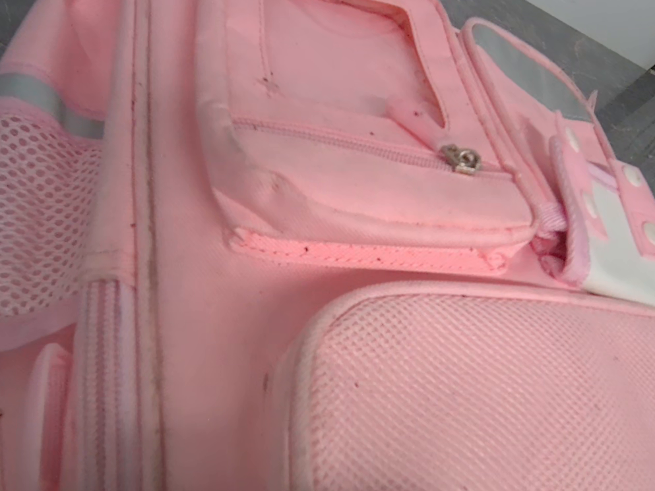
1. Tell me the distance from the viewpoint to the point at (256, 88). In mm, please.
roughly 155 millimetres
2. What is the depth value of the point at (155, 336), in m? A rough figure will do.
roughly 0.11 metres
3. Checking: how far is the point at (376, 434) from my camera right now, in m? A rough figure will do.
roughly 0.10 metres
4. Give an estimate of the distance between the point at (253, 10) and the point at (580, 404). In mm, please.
roughly 174 millimetres
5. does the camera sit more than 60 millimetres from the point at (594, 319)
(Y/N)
Y
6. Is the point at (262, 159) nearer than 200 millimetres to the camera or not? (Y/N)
Y
